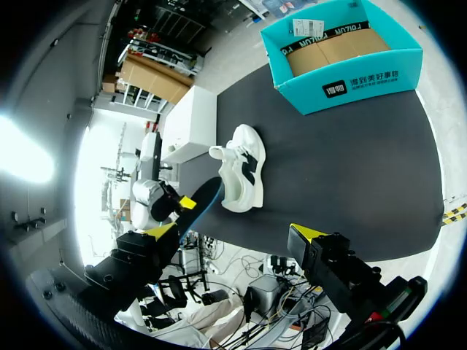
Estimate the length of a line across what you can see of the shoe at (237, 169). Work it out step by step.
True size ~ 14.6 cm
Endpoints: (219, 174), (264, 163)
Size in the image = sqrt((264 - 219)**2 + (174 - 163)**2) = 46 px
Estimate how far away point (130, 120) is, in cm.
418.0
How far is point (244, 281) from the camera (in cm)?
138.1
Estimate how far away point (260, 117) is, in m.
0.520
